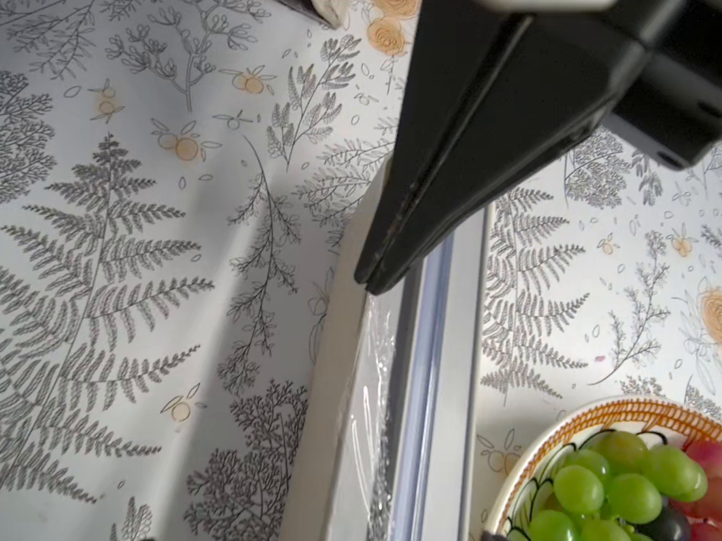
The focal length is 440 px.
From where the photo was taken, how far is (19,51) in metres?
0.213

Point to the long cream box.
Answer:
(320,472)

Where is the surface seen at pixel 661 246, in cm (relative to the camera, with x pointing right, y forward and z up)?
(19.9, 32.0, 1.3)

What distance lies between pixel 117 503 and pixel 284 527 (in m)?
0.066

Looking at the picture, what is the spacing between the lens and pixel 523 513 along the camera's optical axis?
0.196 metres

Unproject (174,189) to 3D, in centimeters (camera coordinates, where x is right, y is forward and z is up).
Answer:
(-9.3, 21.4, 3.7)

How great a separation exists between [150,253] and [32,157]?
70mm

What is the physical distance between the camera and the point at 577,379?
10.00 inches

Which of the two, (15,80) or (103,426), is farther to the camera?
(15,80)

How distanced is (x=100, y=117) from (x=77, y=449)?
150mm

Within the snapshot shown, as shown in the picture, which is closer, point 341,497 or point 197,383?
point 341,497

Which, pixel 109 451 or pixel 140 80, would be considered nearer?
pixel 109 451

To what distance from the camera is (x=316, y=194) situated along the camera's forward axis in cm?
24.1

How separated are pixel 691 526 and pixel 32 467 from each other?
27.4 cm

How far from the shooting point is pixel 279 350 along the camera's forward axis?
0.661 ft

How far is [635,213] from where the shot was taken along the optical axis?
0.324 metres

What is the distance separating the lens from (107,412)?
0.545 ft

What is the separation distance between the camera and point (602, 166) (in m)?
0.331
